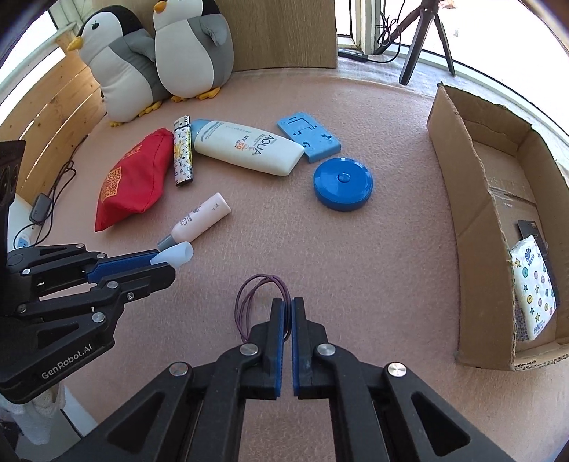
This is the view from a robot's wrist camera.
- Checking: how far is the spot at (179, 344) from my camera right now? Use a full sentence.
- The spot at (179, 344) is at a depth of 0.148 m.
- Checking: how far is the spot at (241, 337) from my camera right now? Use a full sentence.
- The spot at (241, 337) is at a depth of 0.145 m.
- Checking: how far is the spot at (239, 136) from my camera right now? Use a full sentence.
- The spot at (239, 136) is at a depth of 0.201 m.
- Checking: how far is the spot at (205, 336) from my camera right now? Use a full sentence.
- The spot at (205, 336) is at a depth of 0.149 m.
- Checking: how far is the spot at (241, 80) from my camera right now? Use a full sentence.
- The spot at (241, 80) is at a depth of 0.319 m.
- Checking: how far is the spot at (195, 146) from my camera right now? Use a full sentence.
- The spot at (195, 146) is at a depth of 0.218 m.
